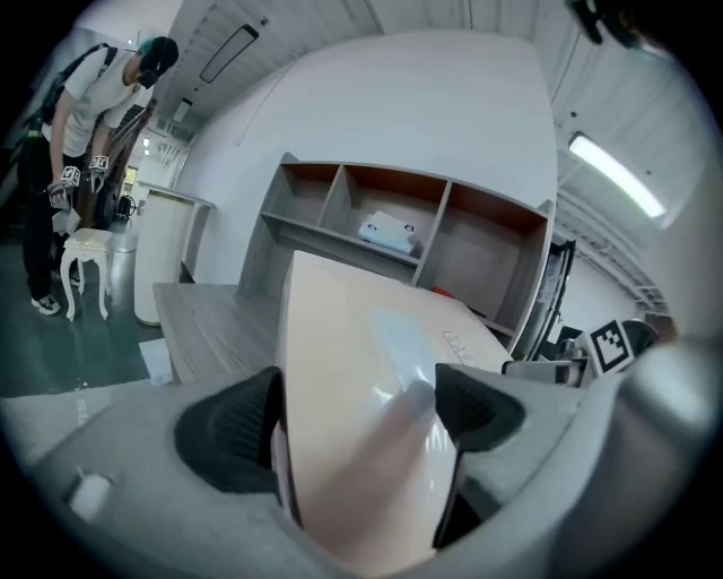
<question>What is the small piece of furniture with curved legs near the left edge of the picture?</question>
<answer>A white stool</answer>
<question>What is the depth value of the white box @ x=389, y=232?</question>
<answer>40.3 cm.</answer>
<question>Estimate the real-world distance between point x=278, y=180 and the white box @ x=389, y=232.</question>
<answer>51.0 cm.</answer>
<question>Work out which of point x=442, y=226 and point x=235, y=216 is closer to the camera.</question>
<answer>Point x=442, y=226.</answer>
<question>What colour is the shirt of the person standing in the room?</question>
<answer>The person's shirt is white.</answer>
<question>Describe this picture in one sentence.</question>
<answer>A fisheye view shows a gripper holding a glossy pale object in front of a desk with shelves, while a person stands in the room on the left.</answer>
